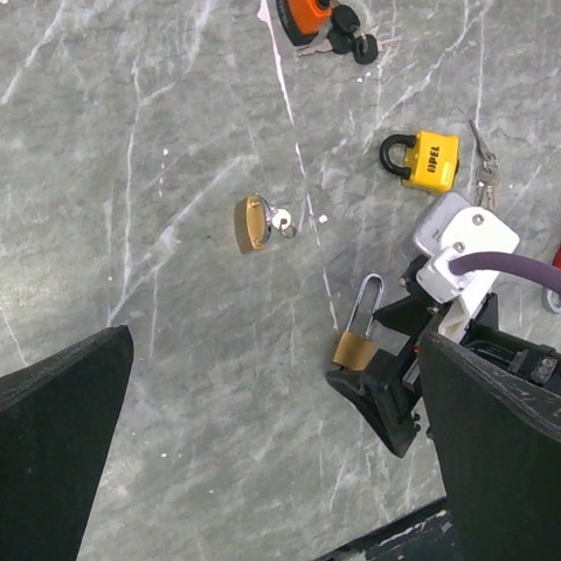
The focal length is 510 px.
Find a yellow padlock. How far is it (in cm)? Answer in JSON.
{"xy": [428, 170], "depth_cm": 40.6}
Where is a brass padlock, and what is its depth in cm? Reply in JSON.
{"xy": [355, 347], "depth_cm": 39.2}
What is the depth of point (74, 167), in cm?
32.7
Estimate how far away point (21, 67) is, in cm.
31.7
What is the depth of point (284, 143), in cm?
38.6
